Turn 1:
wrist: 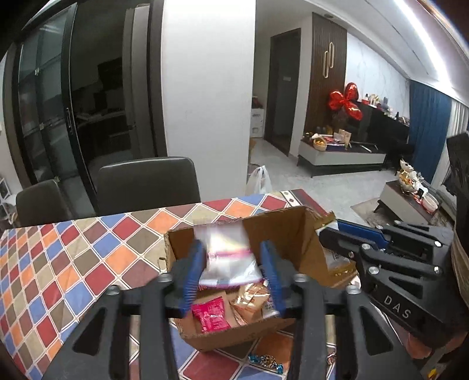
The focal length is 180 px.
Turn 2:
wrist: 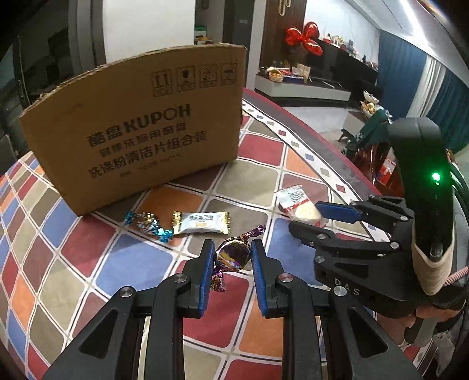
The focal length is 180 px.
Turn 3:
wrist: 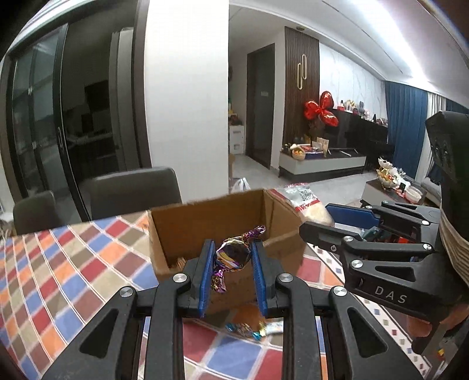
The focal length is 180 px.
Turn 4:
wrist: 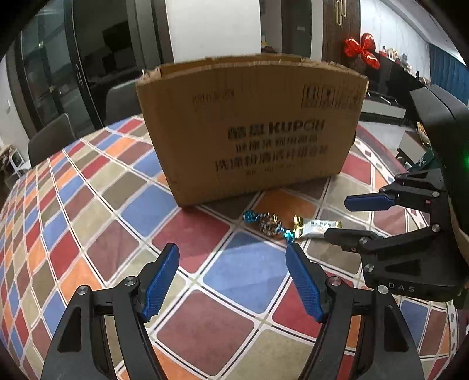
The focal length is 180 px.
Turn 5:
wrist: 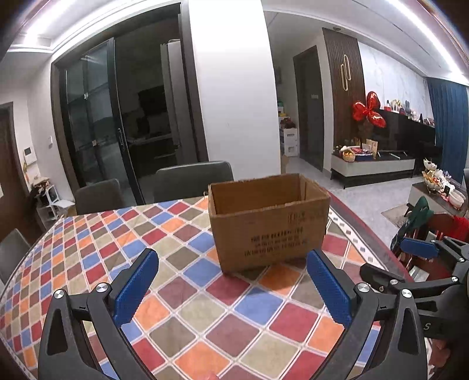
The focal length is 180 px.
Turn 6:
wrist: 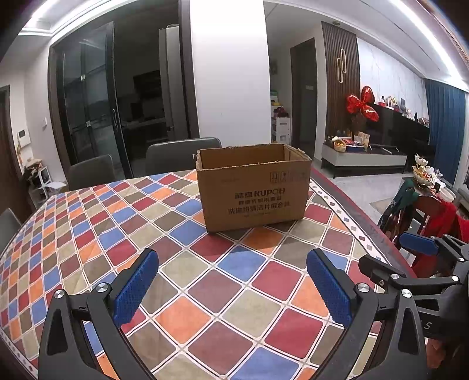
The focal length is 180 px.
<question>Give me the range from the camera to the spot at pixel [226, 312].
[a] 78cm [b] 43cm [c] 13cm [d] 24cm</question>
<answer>d</answer>
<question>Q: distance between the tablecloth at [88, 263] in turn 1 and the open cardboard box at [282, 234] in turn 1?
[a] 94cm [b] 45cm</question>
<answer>b</answer>
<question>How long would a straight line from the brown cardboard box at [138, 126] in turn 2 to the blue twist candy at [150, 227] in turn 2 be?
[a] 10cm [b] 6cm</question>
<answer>a</answer>
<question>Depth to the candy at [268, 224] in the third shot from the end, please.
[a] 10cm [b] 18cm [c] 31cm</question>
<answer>b</answer>
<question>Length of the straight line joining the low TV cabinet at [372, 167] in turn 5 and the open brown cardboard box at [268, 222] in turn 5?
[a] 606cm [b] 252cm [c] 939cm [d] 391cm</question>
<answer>b</answer>
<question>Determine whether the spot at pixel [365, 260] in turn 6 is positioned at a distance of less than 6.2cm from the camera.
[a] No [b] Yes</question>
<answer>a</answer>
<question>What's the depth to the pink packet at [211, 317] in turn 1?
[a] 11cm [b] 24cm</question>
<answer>b</answer>
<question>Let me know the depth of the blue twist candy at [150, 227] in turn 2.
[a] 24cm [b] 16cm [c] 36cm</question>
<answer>b</answer>
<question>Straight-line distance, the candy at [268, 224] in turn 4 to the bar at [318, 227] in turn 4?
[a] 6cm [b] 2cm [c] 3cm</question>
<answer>a</answer>
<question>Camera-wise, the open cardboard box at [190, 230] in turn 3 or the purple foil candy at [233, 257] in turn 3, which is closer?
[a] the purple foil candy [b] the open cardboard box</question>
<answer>a</answer>
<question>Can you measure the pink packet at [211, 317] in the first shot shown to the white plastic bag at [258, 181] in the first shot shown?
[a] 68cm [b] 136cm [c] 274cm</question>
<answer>b</answer>
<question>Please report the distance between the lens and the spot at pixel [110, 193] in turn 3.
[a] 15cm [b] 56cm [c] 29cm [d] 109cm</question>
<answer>b</answer>
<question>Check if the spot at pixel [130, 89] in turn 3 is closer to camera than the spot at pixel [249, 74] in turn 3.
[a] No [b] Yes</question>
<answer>b</answer>
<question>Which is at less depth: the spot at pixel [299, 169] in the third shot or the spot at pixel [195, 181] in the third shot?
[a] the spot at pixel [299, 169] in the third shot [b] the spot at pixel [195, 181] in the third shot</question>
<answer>b</answer>
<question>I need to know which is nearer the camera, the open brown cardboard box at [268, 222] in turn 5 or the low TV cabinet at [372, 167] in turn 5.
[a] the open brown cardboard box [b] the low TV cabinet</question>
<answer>a</answer>
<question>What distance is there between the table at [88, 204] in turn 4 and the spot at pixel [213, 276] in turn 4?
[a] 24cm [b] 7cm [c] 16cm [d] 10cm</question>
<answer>a</answer>
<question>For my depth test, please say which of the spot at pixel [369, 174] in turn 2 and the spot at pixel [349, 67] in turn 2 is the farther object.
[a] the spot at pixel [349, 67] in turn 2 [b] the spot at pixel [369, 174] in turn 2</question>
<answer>a</answer>
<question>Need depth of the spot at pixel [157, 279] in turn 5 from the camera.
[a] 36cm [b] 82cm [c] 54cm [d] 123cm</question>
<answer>a</answer>
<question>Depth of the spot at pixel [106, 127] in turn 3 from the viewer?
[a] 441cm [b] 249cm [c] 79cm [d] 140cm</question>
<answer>b</answer>
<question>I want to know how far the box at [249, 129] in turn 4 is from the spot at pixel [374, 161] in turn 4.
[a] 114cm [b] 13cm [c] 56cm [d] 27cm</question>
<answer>d</answer>
